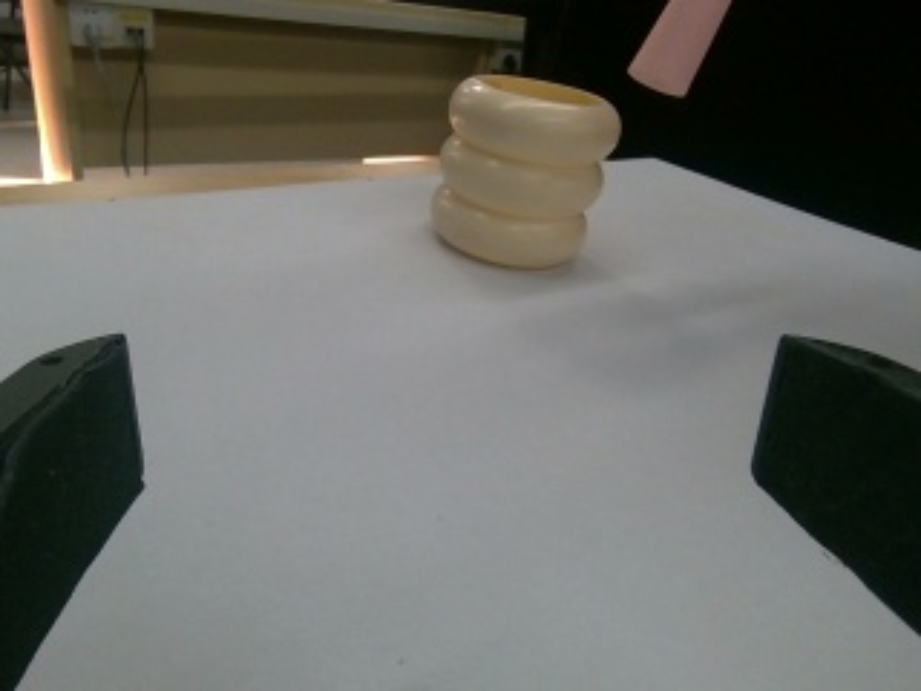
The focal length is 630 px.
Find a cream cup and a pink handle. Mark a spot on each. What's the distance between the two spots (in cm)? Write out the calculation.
Cream cup: pixel (542, 122), depth ≈ 34.8 cm
Pink handle: pixel (674, 50), depth ≈ 30.3 cm
Gap in the image plane ≈ 5.7 cm
Depth gap = 34.8 - 30.3 = 4.5 cm
Total distance = √(gap in the image plane² + depth gap²) = √(5.7² + 4.5²) = 7.3 cm
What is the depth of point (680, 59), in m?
0.303
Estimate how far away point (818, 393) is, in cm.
8.1
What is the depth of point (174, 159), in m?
1.546
